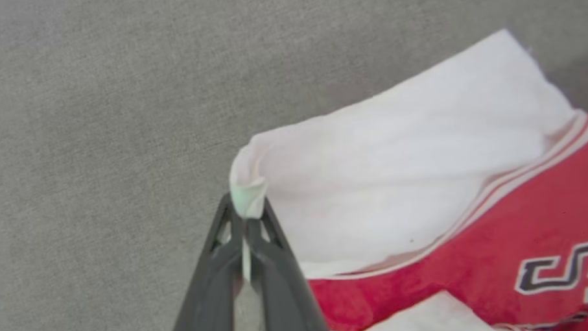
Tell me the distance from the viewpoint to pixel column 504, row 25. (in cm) 20.6 cm.
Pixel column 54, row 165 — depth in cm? 20.0 cm.
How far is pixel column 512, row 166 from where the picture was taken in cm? 19.4 cm.
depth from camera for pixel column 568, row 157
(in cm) 19.6 cm.
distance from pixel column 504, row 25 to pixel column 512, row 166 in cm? 8.7 cm.
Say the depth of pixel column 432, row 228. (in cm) 19.2 cm.
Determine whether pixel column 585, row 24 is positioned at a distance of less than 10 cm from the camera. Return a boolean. False
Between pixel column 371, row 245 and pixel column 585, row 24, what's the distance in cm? 18.9 cm.
